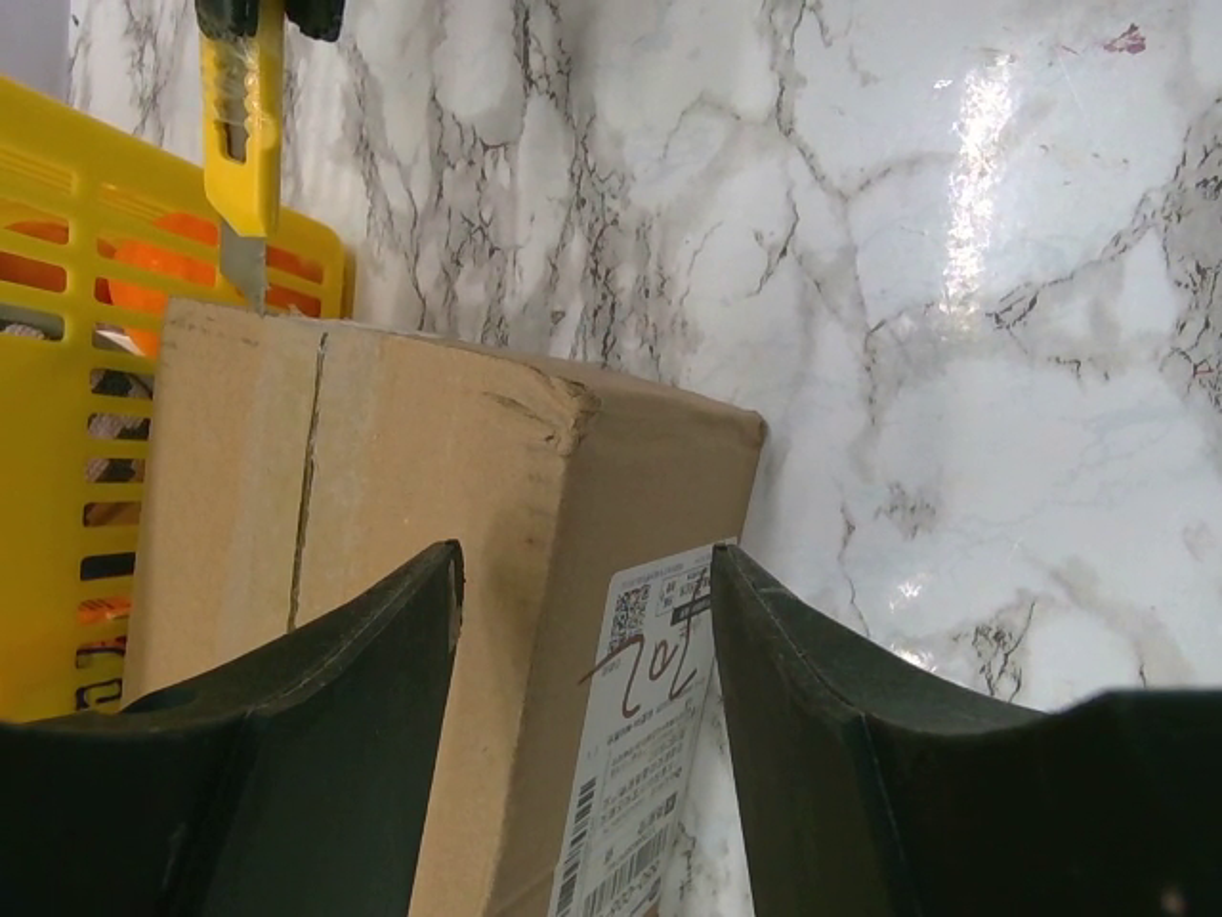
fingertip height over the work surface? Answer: 0.103 m
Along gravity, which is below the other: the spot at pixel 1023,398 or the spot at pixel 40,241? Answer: the spot at pixel 1023,398
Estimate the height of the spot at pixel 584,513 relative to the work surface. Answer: 0.096 m
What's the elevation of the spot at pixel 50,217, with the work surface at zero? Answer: 0.124 m
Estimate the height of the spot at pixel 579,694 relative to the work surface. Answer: 0.084 m
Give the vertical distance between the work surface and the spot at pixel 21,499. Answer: 0.129 m
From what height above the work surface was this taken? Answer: 0.226 m
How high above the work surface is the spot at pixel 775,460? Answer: 0.000 m
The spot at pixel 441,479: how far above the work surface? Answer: 0.105 m
